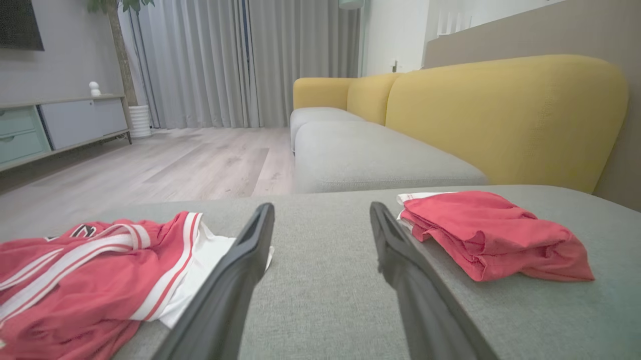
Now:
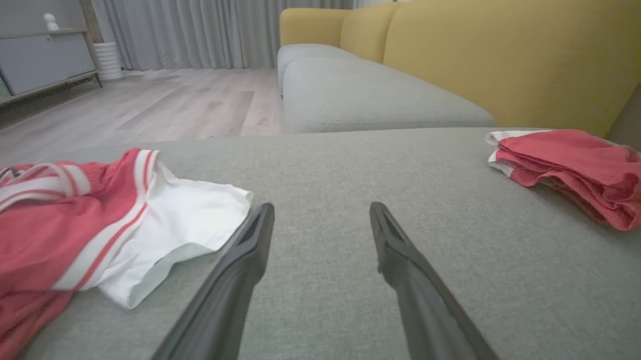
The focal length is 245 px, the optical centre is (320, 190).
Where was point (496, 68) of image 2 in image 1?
[483, 131]
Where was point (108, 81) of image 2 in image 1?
[138, 138]
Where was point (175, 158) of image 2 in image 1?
[210, 216]
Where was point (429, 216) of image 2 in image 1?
hidden
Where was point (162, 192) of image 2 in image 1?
[202, 246]
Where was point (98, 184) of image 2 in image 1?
[155, 240]
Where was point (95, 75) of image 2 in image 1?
[127, 133]
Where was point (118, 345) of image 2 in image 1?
out of view
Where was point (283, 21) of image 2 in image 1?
[296, 88]
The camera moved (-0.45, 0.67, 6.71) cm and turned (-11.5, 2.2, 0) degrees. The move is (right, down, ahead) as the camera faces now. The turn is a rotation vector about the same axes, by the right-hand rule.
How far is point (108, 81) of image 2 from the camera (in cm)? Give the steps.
In image 1: (138, 138)
Lens distortion: too large to triangulate
Estimated depth ≈ 247.2 cm
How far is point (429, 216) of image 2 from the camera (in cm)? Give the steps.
In image 1: hidden, so can't triangulate
Estimated depth ≈ 21.3 cm
